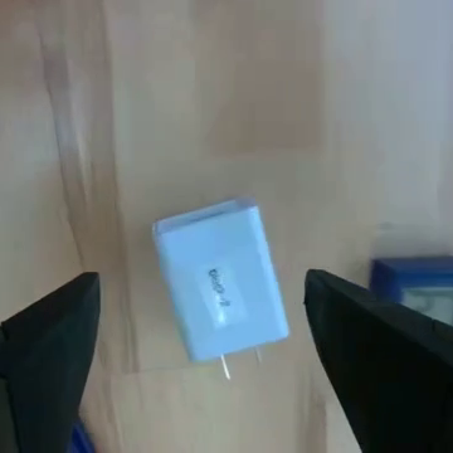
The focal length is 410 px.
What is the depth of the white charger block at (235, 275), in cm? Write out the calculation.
True size ~ 3.5 cm
Edge pixels: (169, 294), (272, 265)
Size in the image = sqrt((272 - 169)**2 + (294 - 265)**2) = 107 px
Depth = focal length * true size / size in the image = 410 * 3.5 / 107 = 13.4 cm
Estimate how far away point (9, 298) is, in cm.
16.2
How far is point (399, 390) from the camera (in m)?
0.071
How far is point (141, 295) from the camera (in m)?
0.162
